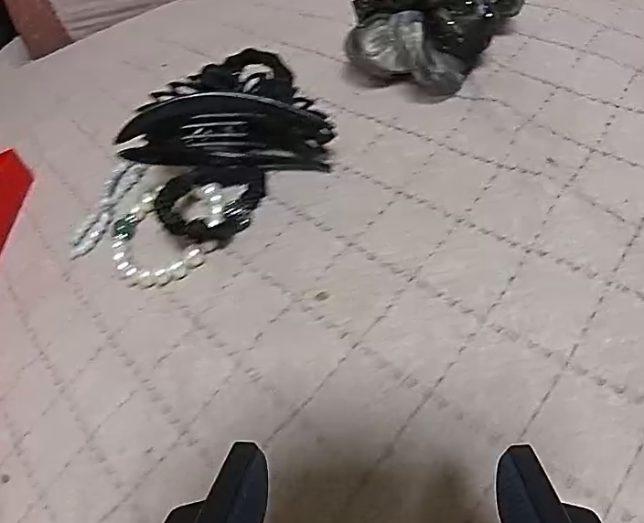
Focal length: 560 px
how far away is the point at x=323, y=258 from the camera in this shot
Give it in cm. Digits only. 23.2
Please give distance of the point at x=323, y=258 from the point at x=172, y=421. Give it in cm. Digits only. 8.9
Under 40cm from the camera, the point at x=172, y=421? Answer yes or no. Yes.
